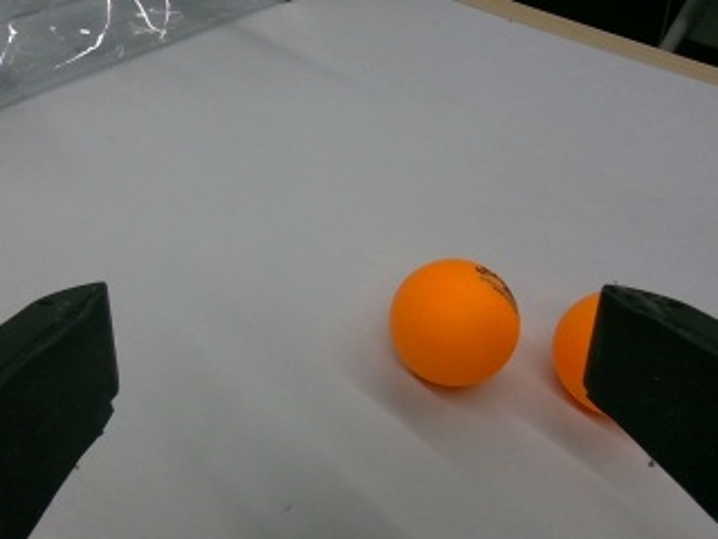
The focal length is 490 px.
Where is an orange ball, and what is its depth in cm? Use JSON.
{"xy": [575, 326], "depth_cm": 15.1}
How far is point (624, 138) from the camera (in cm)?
26.7
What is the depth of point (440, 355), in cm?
14.5
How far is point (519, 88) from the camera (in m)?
0.299
